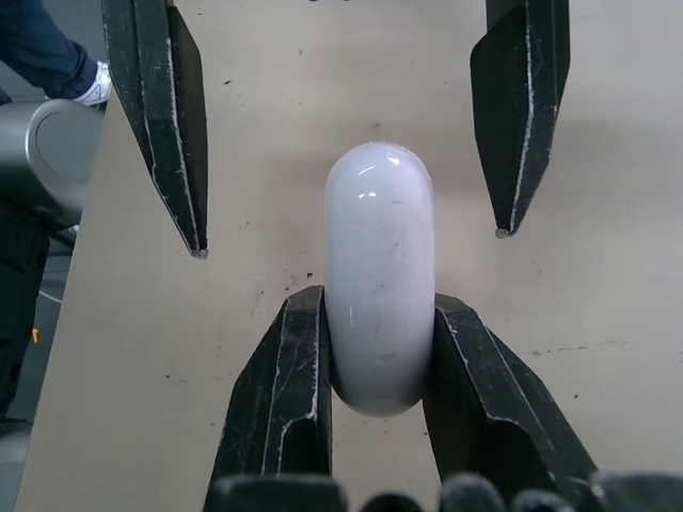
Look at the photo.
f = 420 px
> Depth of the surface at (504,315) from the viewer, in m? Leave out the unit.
0.140
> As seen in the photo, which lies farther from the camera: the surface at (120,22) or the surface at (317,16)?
surface at (317,16)
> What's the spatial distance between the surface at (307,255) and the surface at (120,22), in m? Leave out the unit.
0.089
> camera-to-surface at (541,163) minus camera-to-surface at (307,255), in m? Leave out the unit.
-0.061
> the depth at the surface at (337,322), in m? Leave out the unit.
0.075
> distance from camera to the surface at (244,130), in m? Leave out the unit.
0.165
